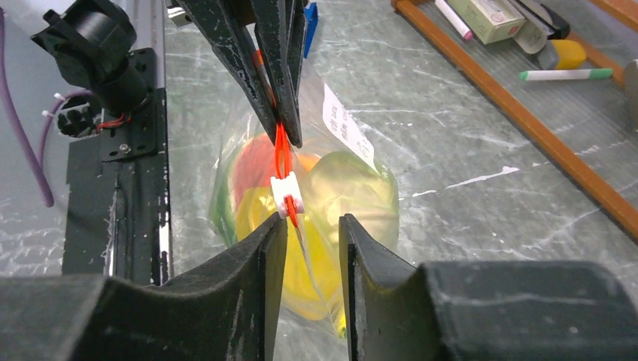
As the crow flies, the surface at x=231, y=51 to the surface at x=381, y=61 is 401 mm.
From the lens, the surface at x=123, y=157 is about 416 mm away.
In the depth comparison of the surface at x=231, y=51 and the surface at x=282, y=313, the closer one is the surface at x=231, y=51.
